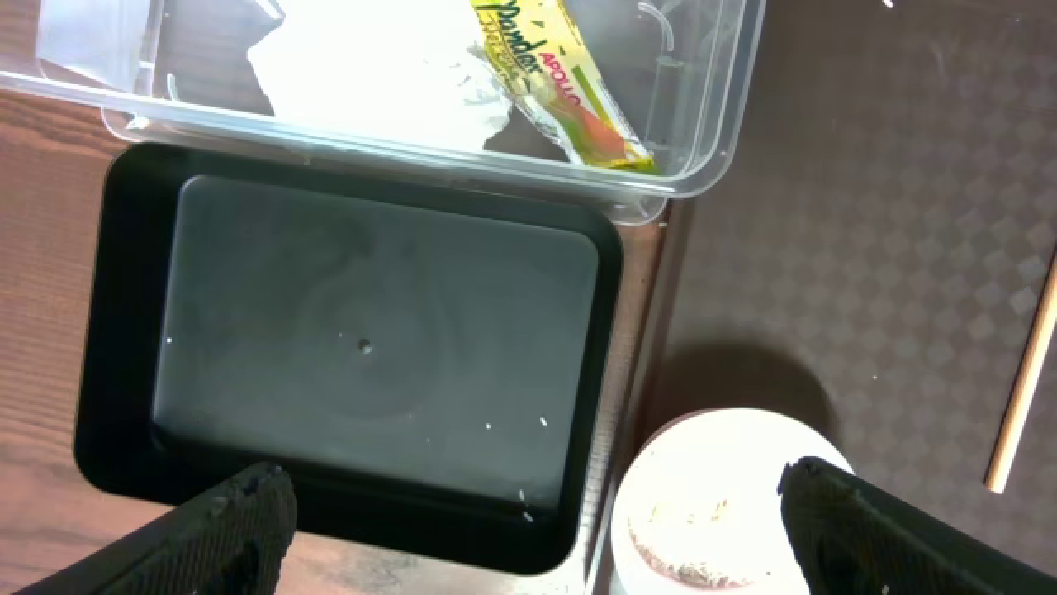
The black tray has a width of 194 millimetres.
The longest measurement of the black tray is around 274 millimetres.
